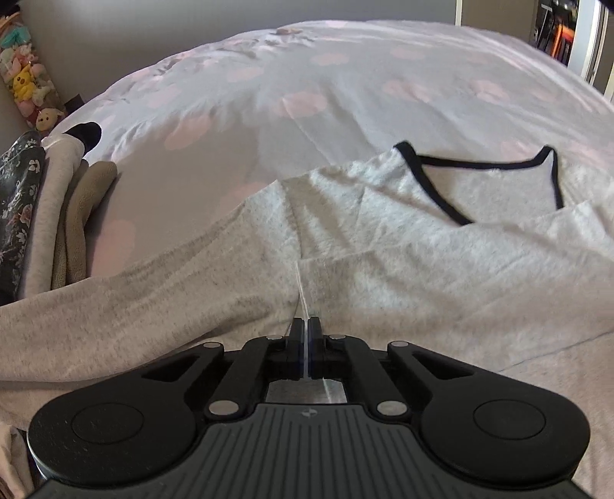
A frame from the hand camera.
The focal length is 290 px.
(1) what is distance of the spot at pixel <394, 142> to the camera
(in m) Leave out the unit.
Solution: 0.268
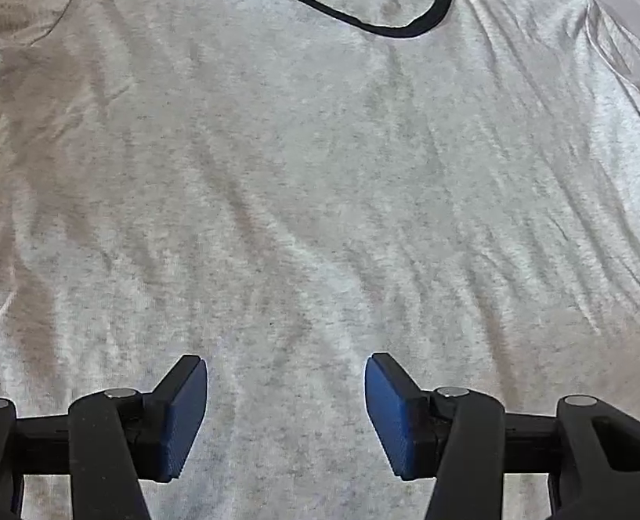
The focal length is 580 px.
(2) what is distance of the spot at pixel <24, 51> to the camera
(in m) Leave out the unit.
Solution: 0.269
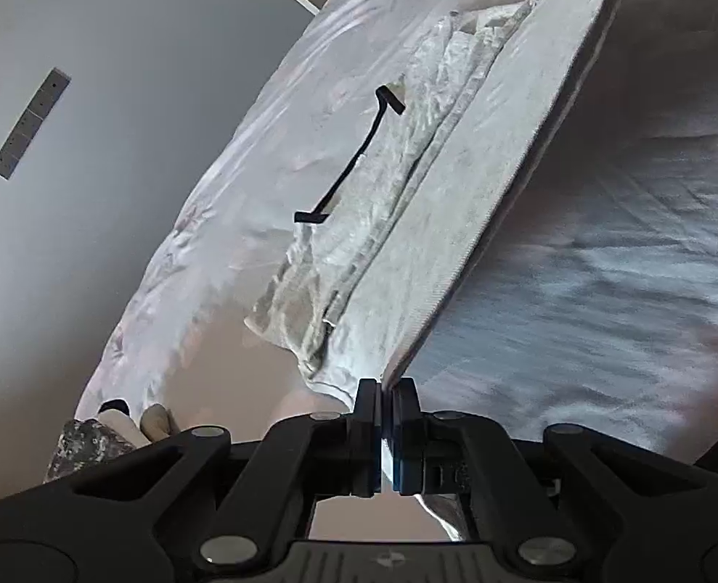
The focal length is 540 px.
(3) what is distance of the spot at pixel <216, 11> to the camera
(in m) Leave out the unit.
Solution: 1.845
